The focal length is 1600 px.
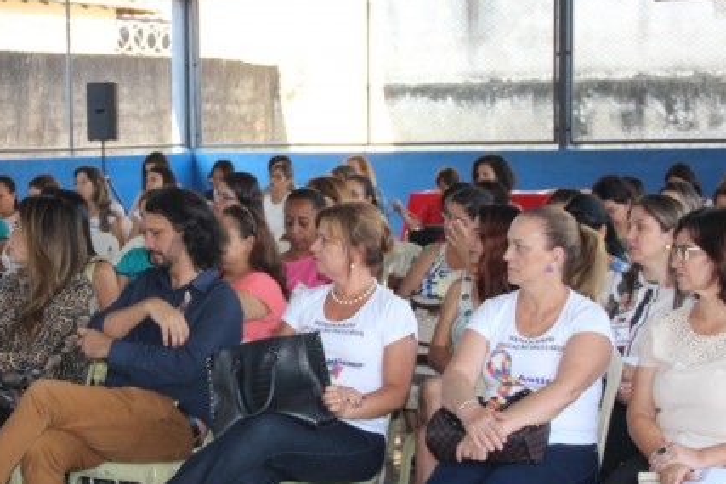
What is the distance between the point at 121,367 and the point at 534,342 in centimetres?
121

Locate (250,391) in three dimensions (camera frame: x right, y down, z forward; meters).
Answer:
(-0.30, 0.40, 4.25)

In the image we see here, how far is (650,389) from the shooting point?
13.3 ft

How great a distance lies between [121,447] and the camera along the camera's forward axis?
14.8ft

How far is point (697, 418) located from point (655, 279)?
1063 mm

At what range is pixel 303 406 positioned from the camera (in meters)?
4.20

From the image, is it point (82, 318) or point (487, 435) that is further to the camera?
point (82, 318)

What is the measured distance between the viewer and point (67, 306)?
15.7ft

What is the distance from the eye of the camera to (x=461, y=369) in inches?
164

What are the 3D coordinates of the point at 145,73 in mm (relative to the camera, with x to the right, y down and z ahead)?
(-2251, -1744, 16557)

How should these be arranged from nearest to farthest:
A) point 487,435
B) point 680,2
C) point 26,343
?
point 487,435
point 26,343
point 680,2

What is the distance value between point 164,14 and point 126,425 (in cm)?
1272

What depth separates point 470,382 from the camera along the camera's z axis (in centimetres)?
414

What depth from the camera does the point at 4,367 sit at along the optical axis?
187 inches

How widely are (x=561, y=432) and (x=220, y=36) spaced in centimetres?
1323

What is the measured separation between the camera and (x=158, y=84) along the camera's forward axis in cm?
1675

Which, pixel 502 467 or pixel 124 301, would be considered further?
pixel 124 301

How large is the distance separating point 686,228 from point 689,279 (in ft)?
0.42

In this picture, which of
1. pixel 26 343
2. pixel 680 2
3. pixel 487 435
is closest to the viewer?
pixel 487 435

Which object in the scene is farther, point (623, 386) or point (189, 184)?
point (189, 184)

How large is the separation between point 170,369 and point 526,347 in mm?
1049

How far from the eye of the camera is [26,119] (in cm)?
1506

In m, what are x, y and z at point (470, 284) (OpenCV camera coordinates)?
(0.32, 0.13, 4.81)
